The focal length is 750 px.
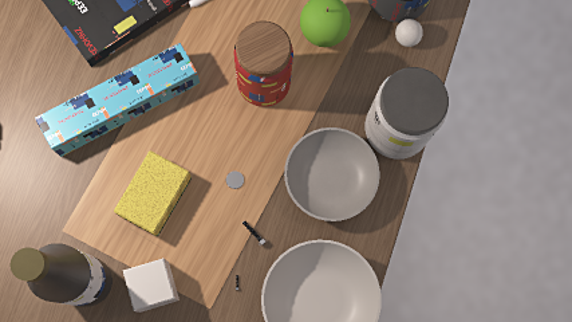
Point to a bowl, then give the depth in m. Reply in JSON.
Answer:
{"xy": [331, 173], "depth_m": 0.939}

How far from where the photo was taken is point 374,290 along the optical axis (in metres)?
0.881

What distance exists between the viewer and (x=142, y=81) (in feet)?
3.008

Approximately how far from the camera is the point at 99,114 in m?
0.906

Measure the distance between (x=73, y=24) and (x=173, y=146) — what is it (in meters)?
0.194

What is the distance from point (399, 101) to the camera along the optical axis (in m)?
0.840

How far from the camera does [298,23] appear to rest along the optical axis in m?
0.985

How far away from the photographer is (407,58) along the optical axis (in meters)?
0.980

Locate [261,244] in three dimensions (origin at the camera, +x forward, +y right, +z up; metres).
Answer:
(0.910, -0.029, -0.102)

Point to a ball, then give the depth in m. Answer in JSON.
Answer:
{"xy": [409, 32], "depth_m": 0.952}

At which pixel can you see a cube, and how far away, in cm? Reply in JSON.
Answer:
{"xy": [150, 285], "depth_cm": 85.7}

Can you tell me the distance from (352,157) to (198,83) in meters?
0.215

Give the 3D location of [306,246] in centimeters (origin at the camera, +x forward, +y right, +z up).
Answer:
(88.8, 2.4, -10.1)

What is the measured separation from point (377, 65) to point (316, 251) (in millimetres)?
257

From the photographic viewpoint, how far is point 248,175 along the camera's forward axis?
93.8 centimetres

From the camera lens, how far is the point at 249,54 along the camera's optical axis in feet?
2.773
